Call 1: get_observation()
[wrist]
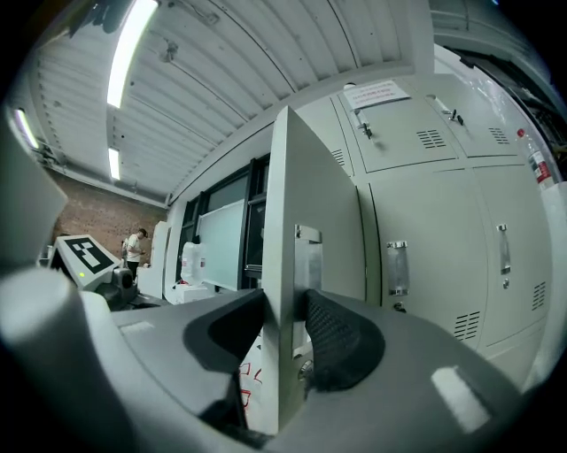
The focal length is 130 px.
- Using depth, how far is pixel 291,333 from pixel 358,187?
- Somewhere around 32.2 centimeters.
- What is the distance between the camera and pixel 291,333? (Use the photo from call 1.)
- Looks like 9.1 centimeters.
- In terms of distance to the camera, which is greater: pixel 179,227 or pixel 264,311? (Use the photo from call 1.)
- Pixel 179,227, by depth.
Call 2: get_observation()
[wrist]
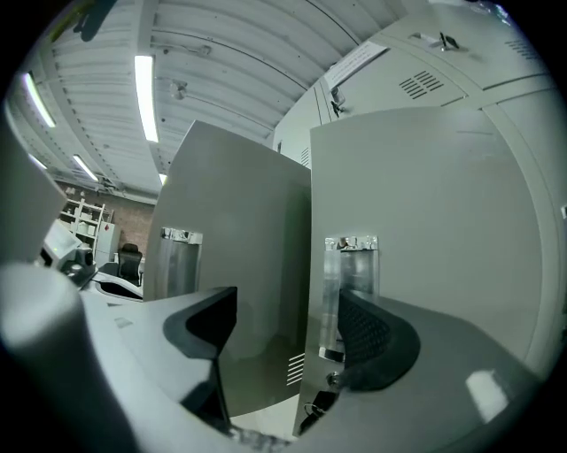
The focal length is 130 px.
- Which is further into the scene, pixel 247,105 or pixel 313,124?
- Pixel 247,105 is further away.
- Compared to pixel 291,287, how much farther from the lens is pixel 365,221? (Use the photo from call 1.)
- 17.6 centimeters.
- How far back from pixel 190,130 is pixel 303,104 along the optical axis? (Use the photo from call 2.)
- Something like 28.8 centimeters.
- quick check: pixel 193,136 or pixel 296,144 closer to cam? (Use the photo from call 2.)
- The closer one is pixel 193,136.
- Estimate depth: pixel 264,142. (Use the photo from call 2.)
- Approximately 185.1 centimeters.
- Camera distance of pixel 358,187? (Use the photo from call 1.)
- Approximately 29.7 centimeters.
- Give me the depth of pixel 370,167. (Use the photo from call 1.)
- Its depth is about 29.0 centimeters.
